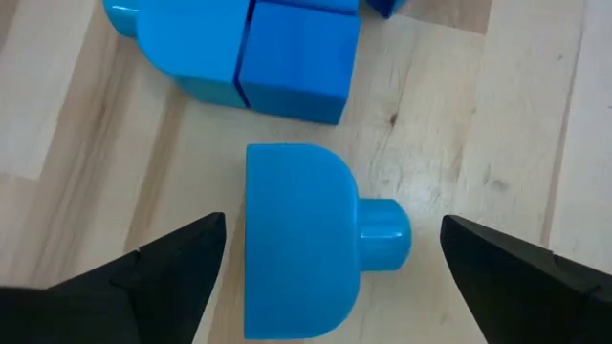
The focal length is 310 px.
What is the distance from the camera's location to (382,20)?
14.2 cm

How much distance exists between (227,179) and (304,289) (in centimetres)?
6.0

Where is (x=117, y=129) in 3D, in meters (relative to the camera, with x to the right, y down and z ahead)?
(-0.083, -0.020, 0.135)

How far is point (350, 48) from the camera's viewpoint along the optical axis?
106mm

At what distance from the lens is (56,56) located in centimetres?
13.8

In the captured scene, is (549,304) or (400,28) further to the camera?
(400,28)

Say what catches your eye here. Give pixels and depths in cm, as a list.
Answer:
- stud [298,242]: 10.0 cm

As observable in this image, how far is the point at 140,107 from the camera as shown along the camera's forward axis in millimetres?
136

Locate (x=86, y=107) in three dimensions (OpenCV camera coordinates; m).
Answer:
(-0.097, -0.029, 0.136)

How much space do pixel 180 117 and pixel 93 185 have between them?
0.048m

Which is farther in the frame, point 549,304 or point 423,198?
point 423,198

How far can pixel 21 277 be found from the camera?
0.129m

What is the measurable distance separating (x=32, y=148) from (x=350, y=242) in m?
0.141

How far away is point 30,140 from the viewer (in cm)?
13.4

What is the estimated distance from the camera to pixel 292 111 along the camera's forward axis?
127mm

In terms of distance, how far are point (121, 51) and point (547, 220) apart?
0.203 metres

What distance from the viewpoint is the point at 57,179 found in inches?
5.24
